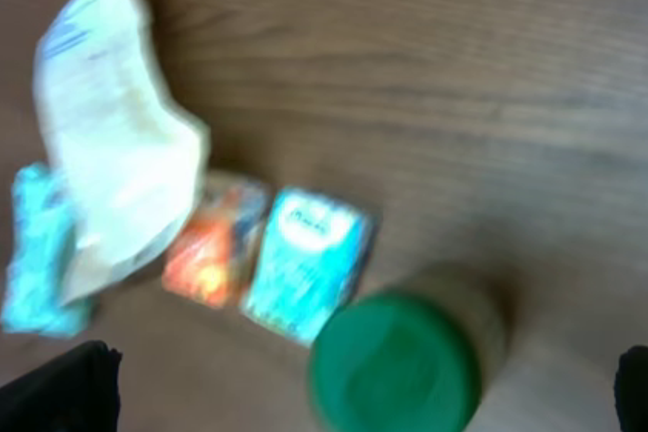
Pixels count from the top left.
Prompt: Fingertips to the small teal packet located at x=33, y=314: how far (mm)?
Response: 365 mm

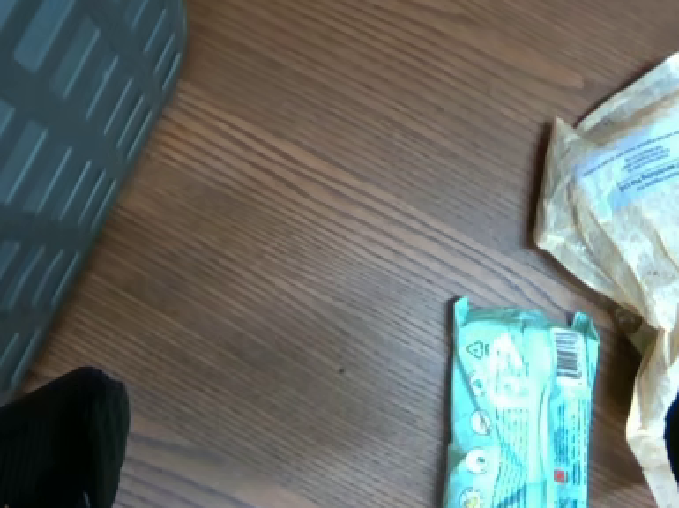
Prompt: Fingertips to the teal packet located at x=522, y=369: how far (mm)?
Response: 216 mm

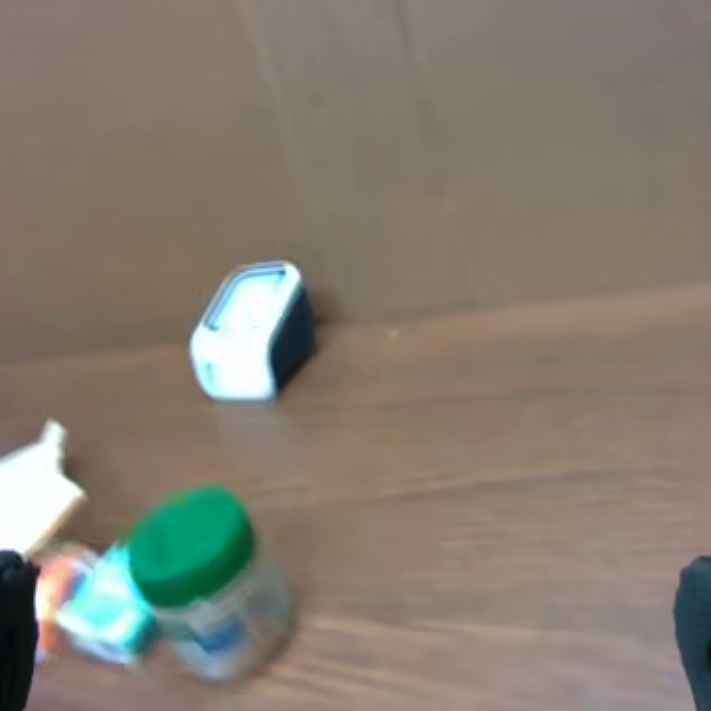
Prompt: Fingertips to the jar: how far (mm)?
Response: 239 mm

